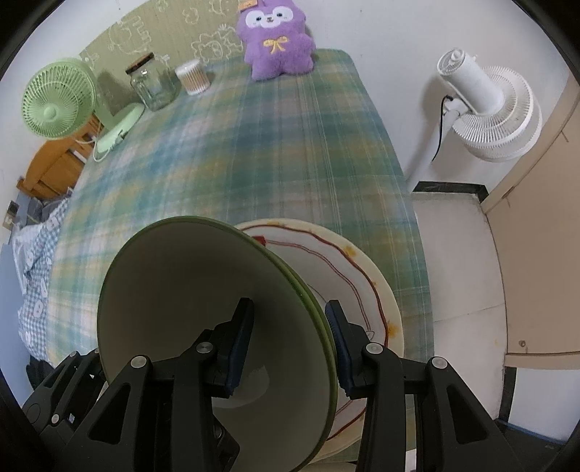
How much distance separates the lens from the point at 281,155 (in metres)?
0.259

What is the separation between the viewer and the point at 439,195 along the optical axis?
0.945m

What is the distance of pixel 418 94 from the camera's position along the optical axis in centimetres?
45.8

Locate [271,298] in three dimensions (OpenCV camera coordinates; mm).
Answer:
(-8, 24, 103)

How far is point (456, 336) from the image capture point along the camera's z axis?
72.8 cm

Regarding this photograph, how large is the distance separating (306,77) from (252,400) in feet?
1.500

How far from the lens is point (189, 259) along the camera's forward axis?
4.22 inches

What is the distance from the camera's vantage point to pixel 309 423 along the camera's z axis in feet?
0.228

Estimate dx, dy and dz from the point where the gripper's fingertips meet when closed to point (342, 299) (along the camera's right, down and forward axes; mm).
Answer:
(36, -2, 18)

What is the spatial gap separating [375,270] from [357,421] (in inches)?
4.40

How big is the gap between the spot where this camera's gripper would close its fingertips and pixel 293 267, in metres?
0.041

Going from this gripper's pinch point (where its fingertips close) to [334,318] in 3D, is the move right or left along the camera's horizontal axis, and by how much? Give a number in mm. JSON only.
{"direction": "right", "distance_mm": 19}

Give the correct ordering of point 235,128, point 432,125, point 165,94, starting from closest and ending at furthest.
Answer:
point 235,128 < point 165,94 < point 432,125

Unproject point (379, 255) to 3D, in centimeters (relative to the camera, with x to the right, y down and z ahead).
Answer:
(8.7, 0.6, 20.1)

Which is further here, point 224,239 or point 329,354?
point 224,239

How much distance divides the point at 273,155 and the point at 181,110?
0.892 feet

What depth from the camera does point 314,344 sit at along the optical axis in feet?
0.238

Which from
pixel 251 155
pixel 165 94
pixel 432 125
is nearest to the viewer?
pixel 251 155

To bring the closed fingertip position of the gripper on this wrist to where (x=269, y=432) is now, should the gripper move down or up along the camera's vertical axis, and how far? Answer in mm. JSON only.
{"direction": "down", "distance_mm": 58}

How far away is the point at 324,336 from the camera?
6.5cm

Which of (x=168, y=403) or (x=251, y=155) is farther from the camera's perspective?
(x=251, y=155)

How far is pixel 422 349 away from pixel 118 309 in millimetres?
238

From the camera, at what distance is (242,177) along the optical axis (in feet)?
0.842

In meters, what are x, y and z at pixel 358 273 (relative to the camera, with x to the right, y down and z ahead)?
(0.048, 0.017, 0.148)

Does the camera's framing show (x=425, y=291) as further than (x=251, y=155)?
No

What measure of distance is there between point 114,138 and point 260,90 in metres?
0.366

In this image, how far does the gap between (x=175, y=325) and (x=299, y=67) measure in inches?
17.02
